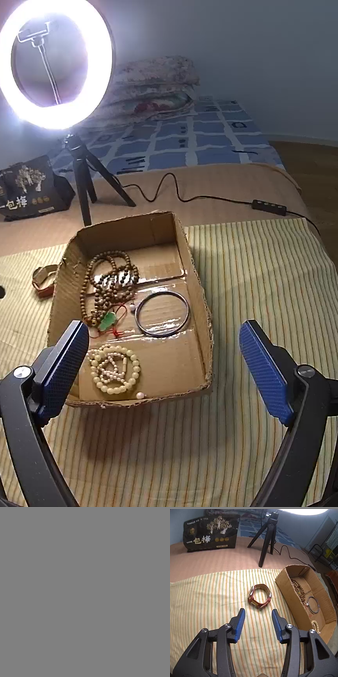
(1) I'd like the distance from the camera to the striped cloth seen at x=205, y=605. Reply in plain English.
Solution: Roughly 6.3 in from the viewpoint.
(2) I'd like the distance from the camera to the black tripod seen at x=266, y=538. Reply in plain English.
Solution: Roughly 8.2 in from the viewpoint.
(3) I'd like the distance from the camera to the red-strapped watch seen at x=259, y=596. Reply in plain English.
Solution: Roughly 8.0 in from the viewpoint.
